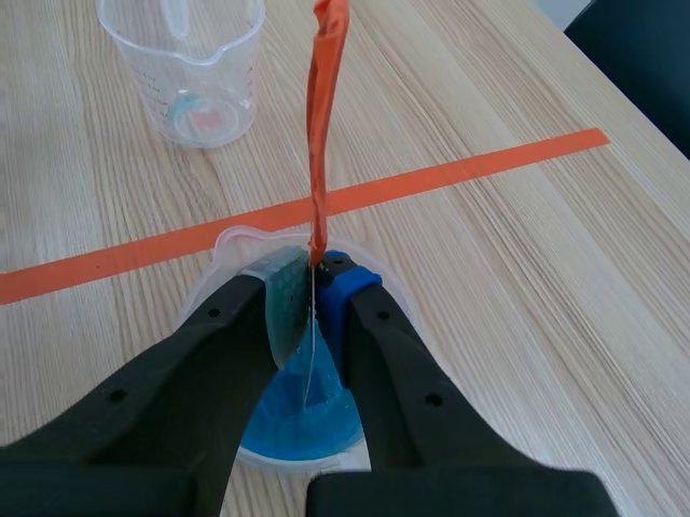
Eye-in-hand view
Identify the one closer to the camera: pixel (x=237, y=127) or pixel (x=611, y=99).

Pixel (x=237, y=127).

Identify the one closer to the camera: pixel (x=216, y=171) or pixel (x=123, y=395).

Pixel (x=123, y=395).

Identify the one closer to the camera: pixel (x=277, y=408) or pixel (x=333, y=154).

Pixel (x=277, y=408).

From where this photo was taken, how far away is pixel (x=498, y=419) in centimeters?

24.0 centimeters.

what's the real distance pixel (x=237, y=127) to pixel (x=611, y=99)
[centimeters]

34.9 centimeters.

